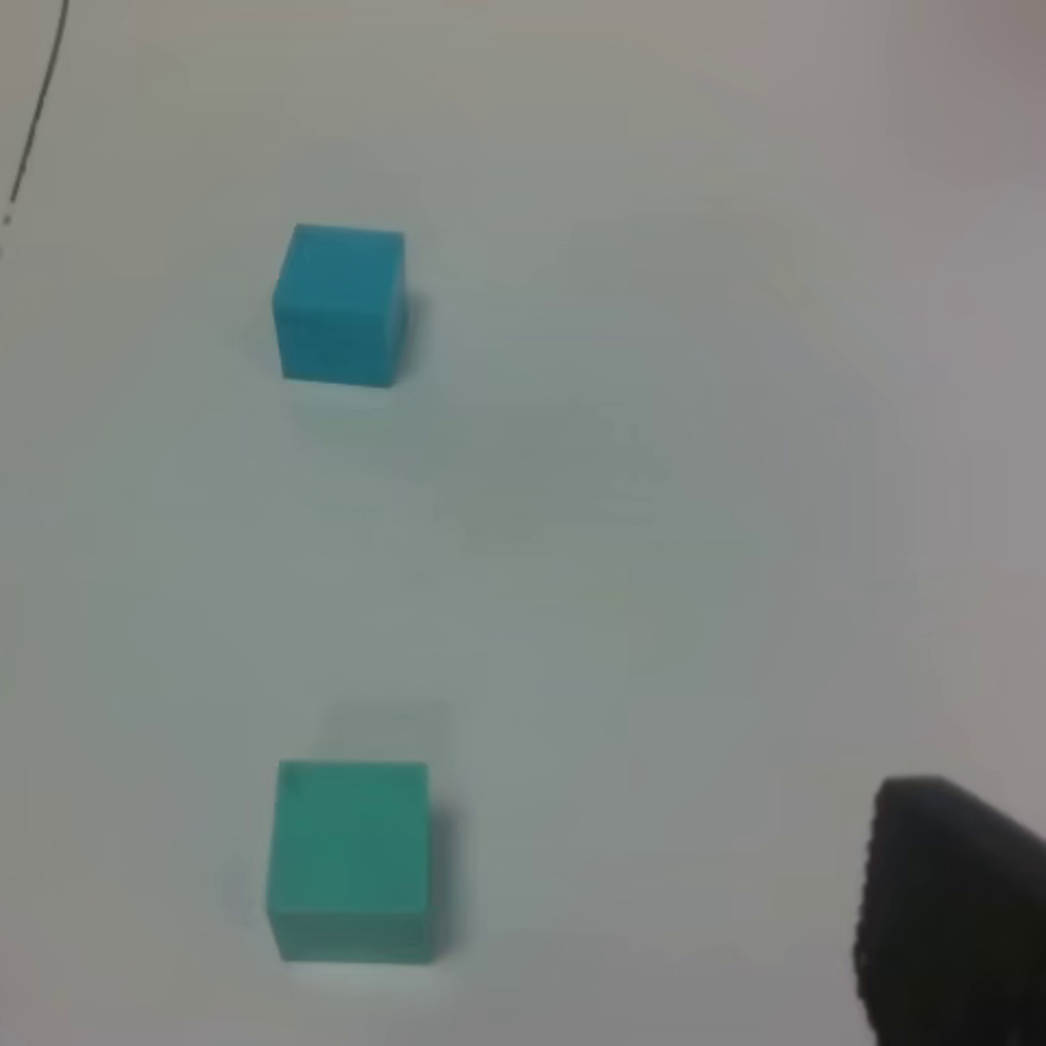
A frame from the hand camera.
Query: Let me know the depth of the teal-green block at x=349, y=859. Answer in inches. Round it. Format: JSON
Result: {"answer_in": 12}
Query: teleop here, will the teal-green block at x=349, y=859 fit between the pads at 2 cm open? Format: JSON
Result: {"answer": false}
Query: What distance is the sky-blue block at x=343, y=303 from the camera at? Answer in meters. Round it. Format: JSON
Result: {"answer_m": 0.43}
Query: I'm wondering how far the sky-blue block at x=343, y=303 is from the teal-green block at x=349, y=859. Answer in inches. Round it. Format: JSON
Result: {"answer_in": 7}
